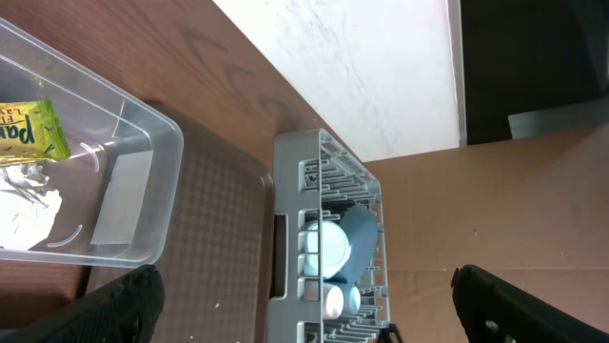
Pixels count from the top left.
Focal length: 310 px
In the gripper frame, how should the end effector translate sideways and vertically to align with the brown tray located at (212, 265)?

left: 133 mm, then down: 238 mm

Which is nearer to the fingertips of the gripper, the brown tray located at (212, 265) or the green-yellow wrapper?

the green-yellow wrapper

